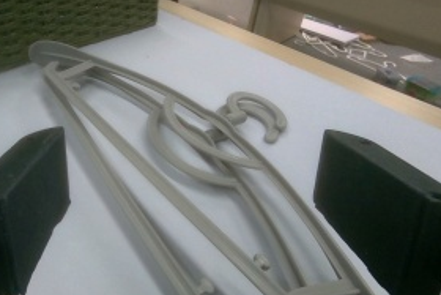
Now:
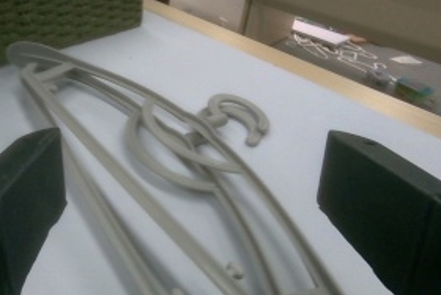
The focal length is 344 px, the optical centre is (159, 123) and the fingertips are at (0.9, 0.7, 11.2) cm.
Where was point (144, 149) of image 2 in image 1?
[165, 145]
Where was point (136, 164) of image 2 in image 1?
[159, 160]
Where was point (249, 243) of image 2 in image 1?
[273, 236]
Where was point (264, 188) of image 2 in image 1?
[284, 183]
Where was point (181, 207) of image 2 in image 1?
[205, 201]
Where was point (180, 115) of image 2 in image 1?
[199, 113]
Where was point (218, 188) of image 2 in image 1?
[239, 183]
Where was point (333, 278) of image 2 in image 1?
[355, 270]
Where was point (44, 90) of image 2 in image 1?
[68, 88]
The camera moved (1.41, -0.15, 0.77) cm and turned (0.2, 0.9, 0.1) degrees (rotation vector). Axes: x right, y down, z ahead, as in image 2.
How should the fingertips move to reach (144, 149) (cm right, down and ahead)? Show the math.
Same point in image 1: (165, 145)
Lens distortion: small
Without the rotation = (165, 145) rotated by (-0.2, -0.9, -0.1) degrees = (160, 146)
Shift in x = 160 − 144 = 16 px
Pixels from centre = 160 − 159 = 1 px
Depth = (focal length × move right − pixels from centre × move ahead) / shift = (344 × 1.41 − 1 × 0.77) / 16 = (485.04 − 0.77) / 16 = 484.27 / 16 = 30.3 cm
Right of the camera = (x − centre x) × depth / focal length = (144 − 159) × 30.3 / 344 = -1.3 cm
Down from the camera = (y − centre y) × depth / focal length = (149 − 123) × 30.3 / 344 = 2.3 cm
From the fingertips = (right, down, depth) − fingertips = (-1.3, 2.3, 30.3) − (0.9, 0.7, 11.2) = (-2.2, 1.6, 19.1) cm
Is that point where the fingertips would close? no
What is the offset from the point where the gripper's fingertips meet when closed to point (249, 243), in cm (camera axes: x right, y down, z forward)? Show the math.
Same point in image 1: (273, 236)
Lens distortion: small
Without the rotation = (273, 236) rotated by (-0.2, -0.9, -0.1) degrees = (267, 237)
Shift in x = 267 − 249 = 18 px
Pixels from centre = 267 − 159 = 108 px
Depth = (focal length × move right − pixels from centre × move ahead) / shift = (344 × 1.41 − 108 × 0.77) / 18 = (485.04 − 83.16) / 18 = 401.88 / 18 = 22.3 cm
Right of the camera = (x − centre x) × depth / focal length = (249 − 159) × 22.3 / 344 = 5.8 cm
Down from the camera = (y − centre y) × depth / focal length = (243 − 123) × 22.3 / 344 = 7.8 cm
From the fingertips = (right, down, depth) − fingertips = (5.8, 7.8, 22.3) − (0.9, 0.7, 11.2) = (4.9, 7.1, 11.1) cm
Is that point where the fingertips would close? no
